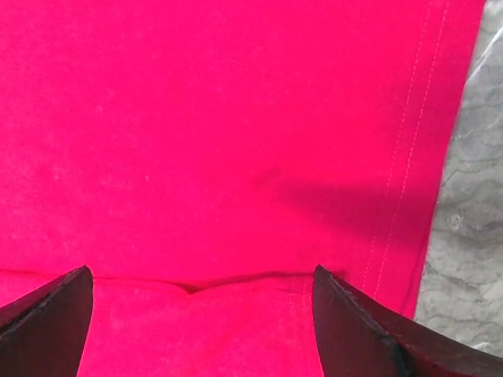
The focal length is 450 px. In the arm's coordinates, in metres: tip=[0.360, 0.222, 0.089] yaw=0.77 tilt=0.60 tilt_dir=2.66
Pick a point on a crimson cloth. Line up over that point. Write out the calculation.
Crimson cloth: pixel (200, 128)
Where the gripper would land: (237, 215)
Gap right in the picture: about -0.018 m
Gap up in the picture: about 0.042 m
Picture right, in the arm's axes = (cos(yaw), sin(yaw)) = (cos(0.77), sin(0.77)) = (0.718, 0.696)
Picture up, in the arm's axes = (-sin(yaw), cos(yaw)) = (-0.696, 0.718)
Move = gap right * picture right + gap up * picture up = -0.018 * (0.718, 0.696) + 0.042 * (-0.696, 0.718) = (-0.042, 0.018) m
New position = tip + move = (0.360, 0.222) + (-0.042, 0.018) = (0.318, 0.240) m
Distance to move = sqrt((-0.042)^2 + 0.018^2) = 0.046 m
Lined up before moving (within 0.02 m)? 0.046 >= 0.02, so no
